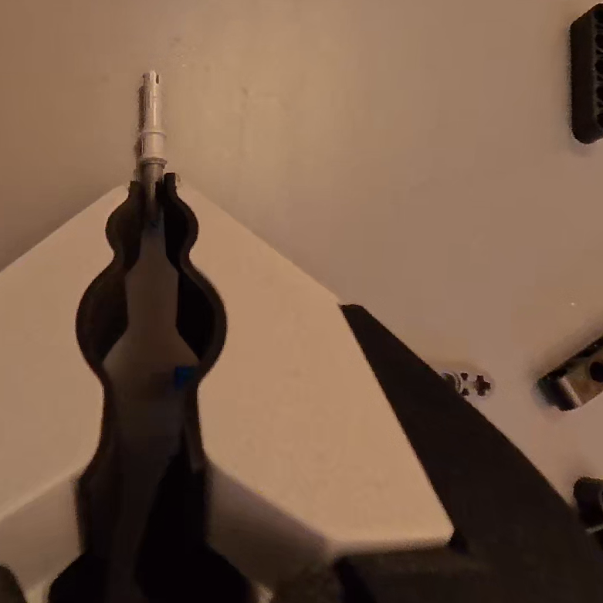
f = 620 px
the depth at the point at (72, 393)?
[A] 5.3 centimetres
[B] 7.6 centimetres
[B] 7.6 centimetres
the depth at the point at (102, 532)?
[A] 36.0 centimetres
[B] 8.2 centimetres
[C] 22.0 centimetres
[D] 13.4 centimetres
[D] 13.4 centimetres
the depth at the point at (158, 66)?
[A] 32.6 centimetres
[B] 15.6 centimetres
[B] 15.6 centimetres
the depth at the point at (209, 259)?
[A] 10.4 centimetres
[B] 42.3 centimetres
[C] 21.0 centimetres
[A] 10.4 centimetres
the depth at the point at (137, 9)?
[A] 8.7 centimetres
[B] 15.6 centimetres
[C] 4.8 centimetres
[B] 15.6 centimetres
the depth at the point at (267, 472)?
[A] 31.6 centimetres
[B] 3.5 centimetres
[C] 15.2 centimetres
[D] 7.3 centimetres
[D] 7.3 centimetres
